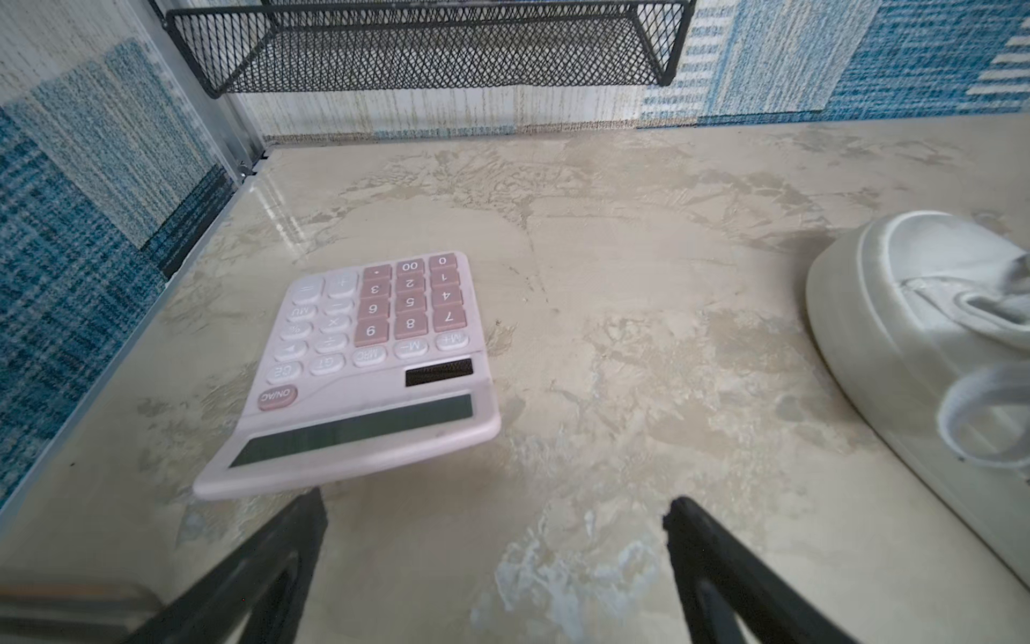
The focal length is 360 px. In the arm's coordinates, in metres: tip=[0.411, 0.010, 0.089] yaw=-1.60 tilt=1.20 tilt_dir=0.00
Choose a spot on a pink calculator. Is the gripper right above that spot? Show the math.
Pink calculator: pixel (370, 394)
Going straight down, the gripper lands at: (499, 570)
Offset right in the picture ~ -0.059 m
Offset up in the picture ~ 0.060 m
Picture right, in the arm's axes = (cos(yaw), sin(yaw)) = (cos(-1.60), sin(-1.60)) = (-0.029, -1.000)
Picture up, in the arm's axes = (-sin(yaw), cos(yaw)) = (1.000, -0.029)
Move = offset right * picture right + offset up * picture up = -0.059 * (-0.029, -1.000) + 0.060 * (1.000, -0.029) = (0.062, 0.057) m
Target = tip + move = (0.411, 0.010) + (0.062, 0.057) = (0.473, 0.067) m
Length of the move = sqrt(0.062**2 + 0.057**2) = 0.084 m
Lined up (within 0.02 m)? 0.084 >= 0.02, so no
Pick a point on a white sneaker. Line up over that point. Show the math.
White sneaker: pixel (917, 296)
Going straight down, the gripper lands at: (499, 570)
Offset right in the picture ~ 0.198 m
Offset up in the picture ~ 0.091 m
Picture right, in the arm's axes = (cos(yaw), sin(yaw)) = (cos(-1.60), sin(-1.60)) = (-0.029, -1.000)
Picture up, in the arm's axes = (-sin(yaw), cos(yaw)) = (1.000, -0.029)
Move = offset right * picture right + offset up * picture up = 0.198 * (-0.029, -1.000) + 0.091 * (1.000, -0.029) = (0.085, -0.201) m
Target = tip + move = (0.411, 0.010) + (0.085, -0.201) = (0.496, -0.191) m
Length of the move = sqrt(0.085**2 + (-0.201)**2) = 0.218 m
Lined up to begin with (within 0.02 m)? 0.218 >= 0.02, so no
